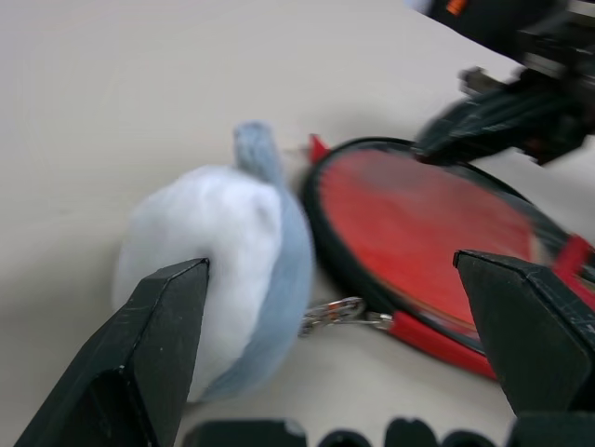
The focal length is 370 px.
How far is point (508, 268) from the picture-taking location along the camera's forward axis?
82mm

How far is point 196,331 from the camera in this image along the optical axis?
0.09 m

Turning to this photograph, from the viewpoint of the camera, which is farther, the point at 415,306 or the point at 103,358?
the point at 415,306

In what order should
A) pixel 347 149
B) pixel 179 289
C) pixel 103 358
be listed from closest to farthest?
pixel 103 358 → pixel 179 289 → pixel 347 149

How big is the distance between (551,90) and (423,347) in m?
0.14

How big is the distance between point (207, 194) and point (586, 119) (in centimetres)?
18.8

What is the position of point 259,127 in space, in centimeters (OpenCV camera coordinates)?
(-1.5, -3.8, 13.7)

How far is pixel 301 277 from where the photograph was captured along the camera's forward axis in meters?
0.12

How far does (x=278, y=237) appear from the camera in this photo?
108mm

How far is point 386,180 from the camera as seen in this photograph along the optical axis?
0.25 meters

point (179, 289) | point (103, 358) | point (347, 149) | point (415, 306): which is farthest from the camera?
point (347, 149)

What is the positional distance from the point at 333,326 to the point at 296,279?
2.69 inches

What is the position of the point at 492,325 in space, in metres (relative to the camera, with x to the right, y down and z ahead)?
(0.047, 0.023, 0.087)

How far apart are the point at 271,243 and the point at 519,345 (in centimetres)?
6.5

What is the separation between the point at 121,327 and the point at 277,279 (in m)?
0.06

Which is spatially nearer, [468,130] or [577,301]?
[577,301]

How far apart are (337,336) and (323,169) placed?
0.352ft

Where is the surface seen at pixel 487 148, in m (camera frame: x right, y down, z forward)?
(0.094, -0.040, 0.181)

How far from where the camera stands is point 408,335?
169 mm

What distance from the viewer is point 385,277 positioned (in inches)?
7.09

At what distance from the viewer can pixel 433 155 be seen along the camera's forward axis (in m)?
0.18

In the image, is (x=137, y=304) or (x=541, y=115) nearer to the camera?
(x=137, y=304)

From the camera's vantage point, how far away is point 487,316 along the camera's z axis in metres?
0.09
